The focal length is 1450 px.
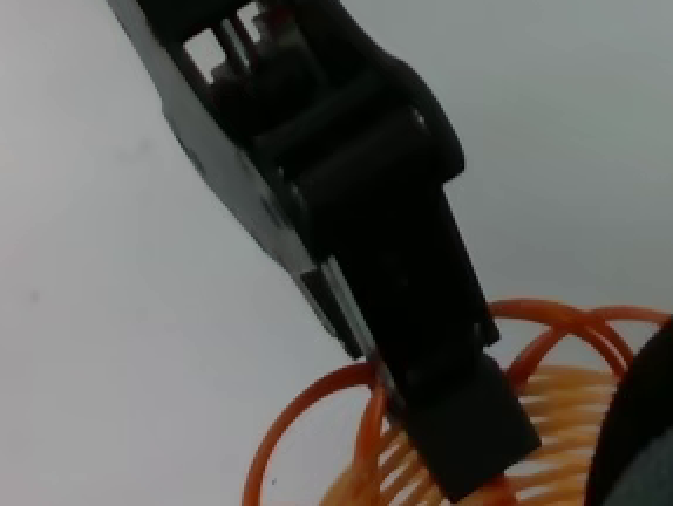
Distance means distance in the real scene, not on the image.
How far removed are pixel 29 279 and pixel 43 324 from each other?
0.038 feet

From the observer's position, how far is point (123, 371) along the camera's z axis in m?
0.33

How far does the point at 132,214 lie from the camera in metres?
0.34

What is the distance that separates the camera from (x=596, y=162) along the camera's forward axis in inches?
13.66

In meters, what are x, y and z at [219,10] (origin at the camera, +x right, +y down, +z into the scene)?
(-0.013, -0.028, 0.165)

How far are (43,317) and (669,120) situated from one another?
15.5 cm

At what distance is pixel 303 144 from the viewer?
161mm

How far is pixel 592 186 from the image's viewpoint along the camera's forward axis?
343 millimetres

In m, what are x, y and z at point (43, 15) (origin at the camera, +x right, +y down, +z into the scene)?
(-0.077, -0.062, 0.376)

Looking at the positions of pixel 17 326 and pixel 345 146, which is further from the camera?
pixel 17 326

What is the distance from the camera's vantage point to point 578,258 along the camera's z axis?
1.087 feet

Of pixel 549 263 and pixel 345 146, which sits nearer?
pixel 345 146

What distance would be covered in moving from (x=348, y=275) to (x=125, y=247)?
179mm

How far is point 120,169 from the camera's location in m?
0.35

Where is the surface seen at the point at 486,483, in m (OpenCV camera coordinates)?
(0.020, 0.031, 0.198)

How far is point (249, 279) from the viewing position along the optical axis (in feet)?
1.11

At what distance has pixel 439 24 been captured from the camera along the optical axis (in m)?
0.38

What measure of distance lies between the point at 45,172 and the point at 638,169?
141mm

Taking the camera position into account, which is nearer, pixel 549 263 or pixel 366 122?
pixel 366 122

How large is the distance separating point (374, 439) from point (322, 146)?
0.05 m

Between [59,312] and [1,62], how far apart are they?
73 mm
